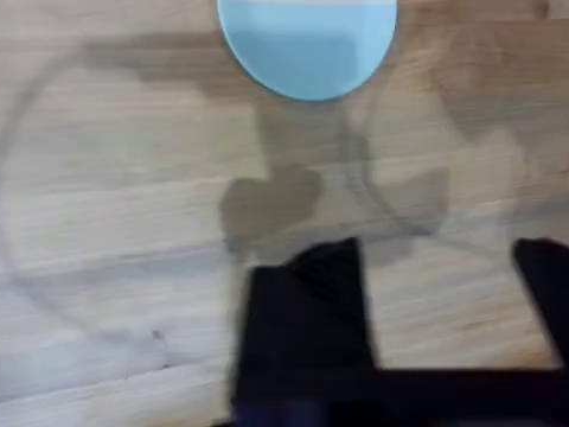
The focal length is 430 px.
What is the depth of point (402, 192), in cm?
33.2
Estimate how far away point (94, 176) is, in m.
0.271
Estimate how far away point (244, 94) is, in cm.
28.2
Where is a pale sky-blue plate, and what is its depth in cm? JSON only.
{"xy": [307, 48], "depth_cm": 28.1}
